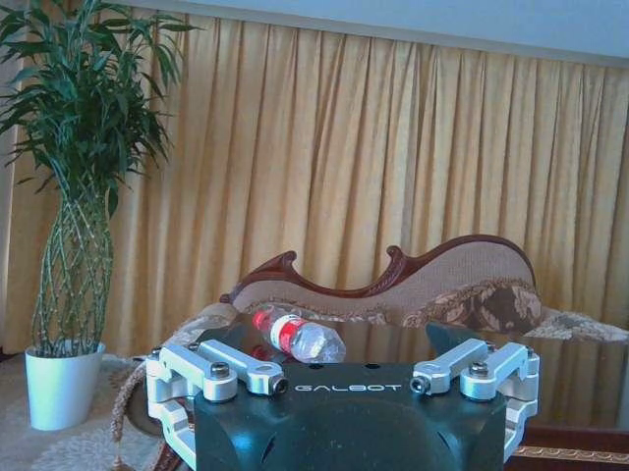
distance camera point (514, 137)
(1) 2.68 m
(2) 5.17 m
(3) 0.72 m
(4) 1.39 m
(1)
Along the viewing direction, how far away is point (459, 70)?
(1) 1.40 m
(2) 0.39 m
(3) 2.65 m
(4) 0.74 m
(3)
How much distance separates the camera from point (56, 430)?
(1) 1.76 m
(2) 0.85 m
(1)
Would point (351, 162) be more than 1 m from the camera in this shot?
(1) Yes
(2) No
(1)
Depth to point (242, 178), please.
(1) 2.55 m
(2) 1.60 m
(1)
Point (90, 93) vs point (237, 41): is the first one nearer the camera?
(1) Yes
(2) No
(1)
